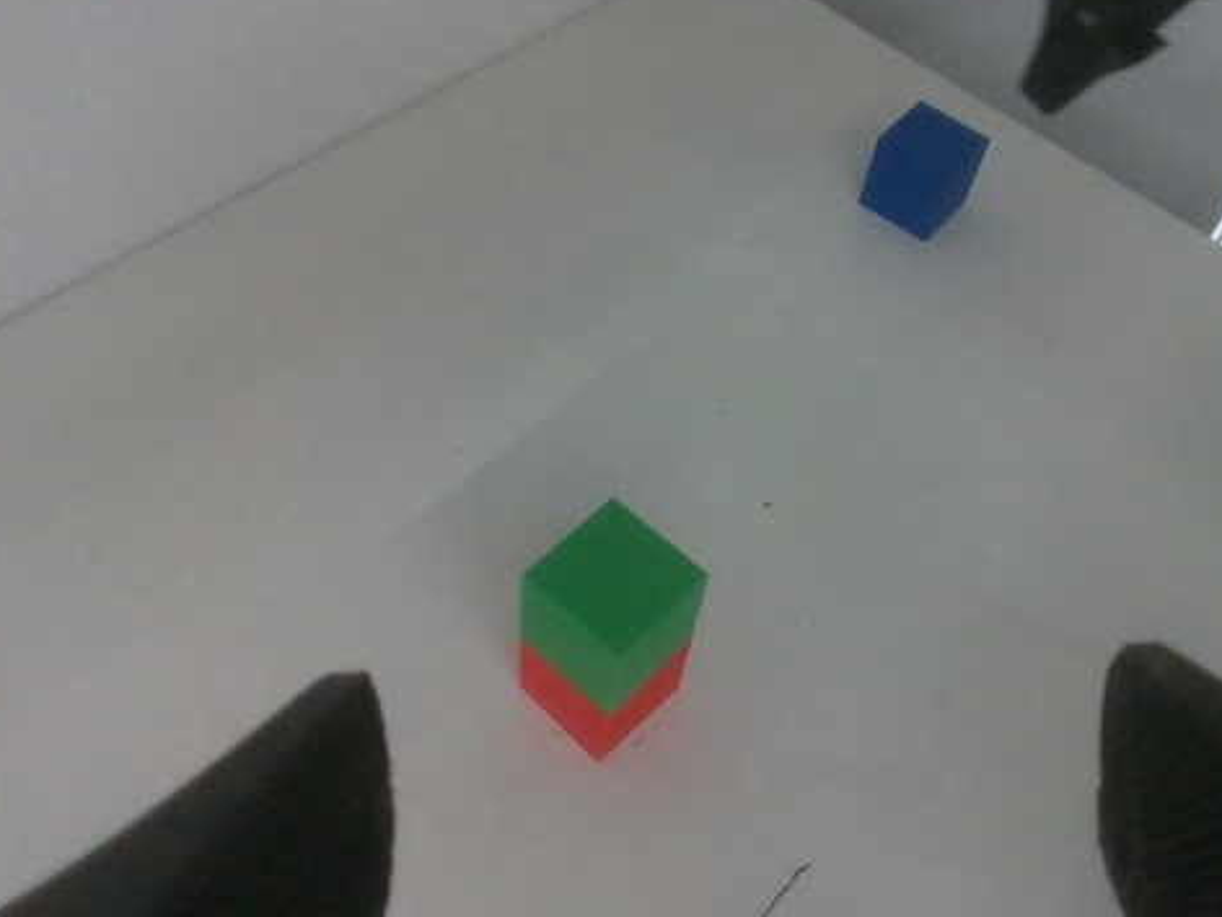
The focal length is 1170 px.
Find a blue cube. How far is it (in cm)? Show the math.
Position in the image: (928, 154)
Opposite edges: (893, 221), (950, 117)
Apparent size = √((950 - 893)² + (221 - 117)²) = 119 px
Actual size ≈ 7.2 cm
Distance from the camera = focal length · actual size / apparent size = 1170 · 7.2 / 119 = 70.8 cm
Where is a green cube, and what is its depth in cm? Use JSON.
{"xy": [617, 589], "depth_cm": 41.9}
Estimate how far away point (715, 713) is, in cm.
53.0
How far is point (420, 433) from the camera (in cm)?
62.6
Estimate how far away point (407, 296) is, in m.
0.68
